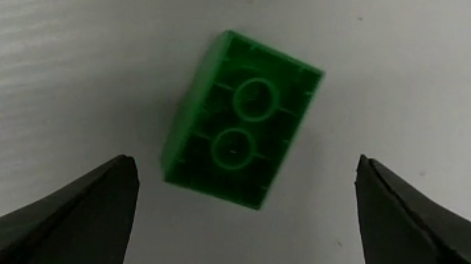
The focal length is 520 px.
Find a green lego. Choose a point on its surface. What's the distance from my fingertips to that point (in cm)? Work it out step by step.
Where the fingertips would meet: pixel (245, 170), depth ≈ 14.9 cm
Green lego: pixel (245, 104), depth ≈ 15.6 cm
Ahead = object depth − fingertip depth = 15.6 − 14.9 = 0.7 cm
Right of the fingertips ≈ 0.0 cm
Down from the fingertips ≈ -1.9 cm
Distance = √(ahead² + right² + down²) = √(0.7² + 0.0² + (-1.9)²) = 2.0 cm
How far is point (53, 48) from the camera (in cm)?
15.1
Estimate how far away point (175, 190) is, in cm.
17.7
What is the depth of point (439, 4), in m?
0.18
